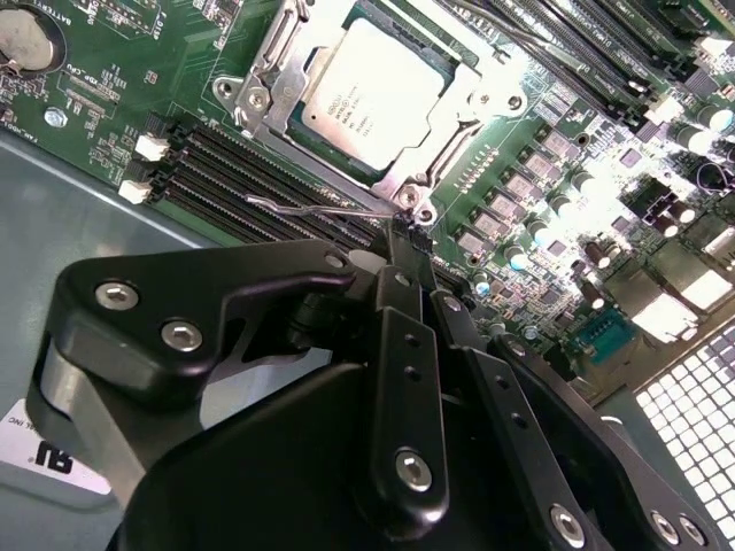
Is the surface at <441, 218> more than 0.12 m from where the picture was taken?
Yes.
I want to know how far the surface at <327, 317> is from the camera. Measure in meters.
Its depth is about 0.109 m.
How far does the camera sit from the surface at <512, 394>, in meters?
I'd say 0.091 m.
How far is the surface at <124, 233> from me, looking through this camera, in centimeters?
18.0 cm, roughly.
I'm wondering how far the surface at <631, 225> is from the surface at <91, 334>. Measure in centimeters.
approx 20.6 cm
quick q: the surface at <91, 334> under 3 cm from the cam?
No.
